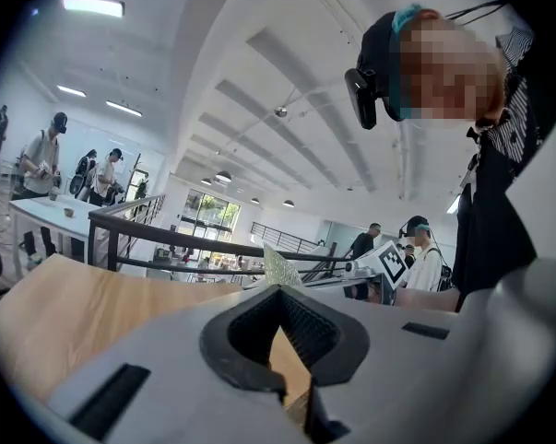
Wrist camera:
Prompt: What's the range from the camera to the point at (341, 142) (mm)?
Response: 2598 millimetres.

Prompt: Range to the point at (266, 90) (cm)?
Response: That's 199.4 centimetres.

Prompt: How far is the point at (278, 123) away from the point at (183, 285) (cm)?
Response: About 354.4 centimetres.

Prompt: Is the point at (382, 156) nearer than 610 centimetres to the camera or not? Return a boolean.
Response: True

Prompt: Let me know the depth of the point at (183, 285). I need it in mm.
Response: Estimated at 693 millimetres.

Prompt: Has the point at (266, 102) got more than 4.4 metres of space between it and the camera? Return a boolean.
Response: False

